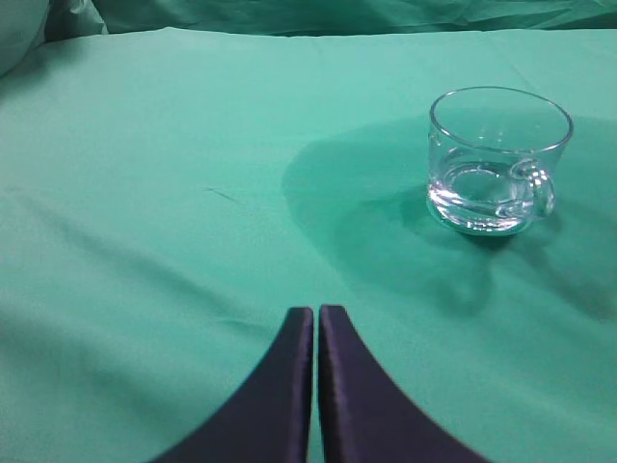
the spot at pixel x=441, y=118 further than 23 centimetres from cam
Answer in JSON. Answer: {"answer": true}
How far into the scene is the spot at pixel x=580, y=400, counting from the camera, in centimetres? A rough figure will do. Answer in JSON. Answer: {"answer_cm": 23}
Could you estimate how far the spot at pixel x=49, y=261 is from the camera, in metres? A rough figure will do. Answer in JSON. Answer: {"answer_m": 0.32}
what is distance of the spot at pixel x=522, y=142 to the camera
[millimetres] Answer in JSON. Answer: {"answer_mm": 325}
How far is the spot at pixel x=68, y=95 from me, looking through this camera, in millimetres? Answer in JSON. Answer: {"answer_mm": 507}
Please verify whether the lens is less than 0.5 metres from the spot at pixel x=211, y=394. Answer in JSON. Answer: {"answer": true}
